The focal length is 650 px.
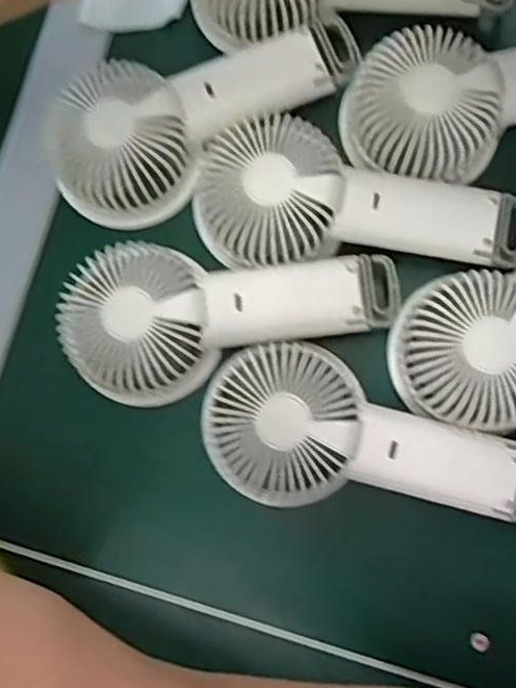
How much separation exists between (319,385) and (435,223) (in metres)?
0.107

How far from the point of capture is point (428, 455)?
32.9cm

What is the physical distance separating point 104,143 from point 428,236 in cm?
18.2

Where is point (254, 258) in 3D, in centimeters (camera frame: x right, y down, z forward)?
(-0.1, -4.8, 36.4)

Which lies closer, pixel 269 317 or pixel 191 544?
pixel 269 317

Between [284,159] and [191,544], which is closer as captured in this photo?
[284,159]

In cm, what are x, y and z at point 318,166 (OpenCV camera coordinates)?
(3.3, -9.5, 34.7)

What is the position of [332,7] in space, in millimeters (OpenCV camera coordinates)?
(43, -193, 373)

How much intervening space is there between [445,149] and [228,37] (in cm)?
14.6

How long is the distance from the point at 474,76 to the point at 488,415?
7.07 inches

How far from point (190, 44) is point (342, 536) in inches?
12.51

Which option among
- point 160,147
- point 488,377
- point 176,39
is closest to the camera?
point 488,377

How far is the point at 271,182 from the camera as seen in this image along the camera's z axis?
0.345 m

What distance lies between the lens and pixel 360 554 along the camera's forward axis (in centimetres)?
39.2

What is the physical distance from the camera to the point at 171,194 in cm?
37.6

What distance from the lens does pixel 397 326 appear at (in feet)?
1.170

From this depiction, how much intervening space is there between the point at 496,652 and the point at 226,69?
1.153 feet

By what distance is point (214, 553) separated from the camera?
0.396 meters

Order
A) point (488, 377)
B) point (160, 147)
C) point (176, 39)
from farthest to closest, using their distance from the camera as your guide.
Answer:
point (176, 39) → point (160, 147) → point (488, 377)

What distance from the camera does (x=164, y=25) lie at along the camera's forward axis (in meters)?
0.401

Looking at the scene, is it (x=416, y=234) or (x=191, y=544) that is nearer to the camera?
(x=416, y=234)

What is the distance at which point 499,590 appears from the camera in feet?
1.197

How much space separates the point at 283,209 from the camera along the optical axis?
34.6 cm
